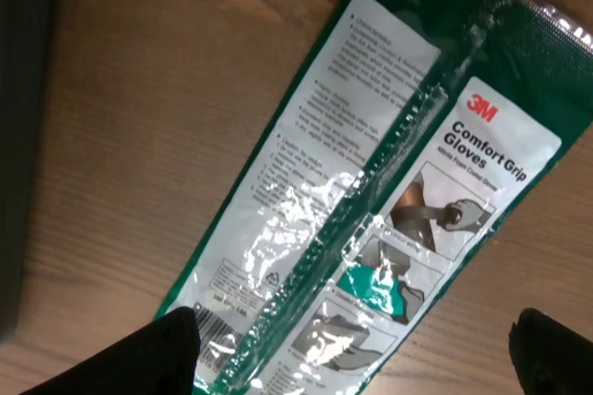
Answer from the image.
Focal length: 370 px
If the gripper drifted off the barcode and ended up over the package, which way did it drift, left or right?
Right
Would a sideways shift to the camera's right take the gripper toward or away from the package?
Toward
